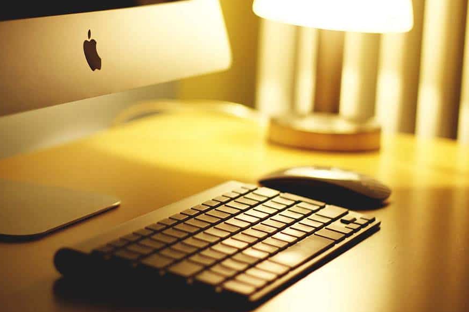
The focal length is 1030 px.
Question: Say how far the wireless mouse at column 329, row 185 is from the keyboard key at column 301, row 250. No need to be exact.
Answer: About 157 millimeters

Question: Tell me how far into the scene the keyboard key at column 301, row 250 sits, measured from the camera. No need to be exact.
Answer: About 685 millimeters

Question: Roughly how far is the wireless keyboard at column 222, row 243 from the lamp base at column 324, row 133 in the actual scene? No need to be exact.
Answer: About 378 millimeters

Question: Of the lamp base at column 324, row 133 and the wireless mouse, which lies nearer to the camera?
Answer: The wireless mouse

Question: Can you tell how far the wireless keyboard is from the camera? No need to be exact.
Answer: About 677 millimeters

Question: Estimate depth: the surface at column 403, row 93. No need to be exact.
Answer: About 1329 millimeters

Question: From where this photo was taken, how far away is the surface at column 380, row 8? No need to be exact.
Answer: About 917 millimeters

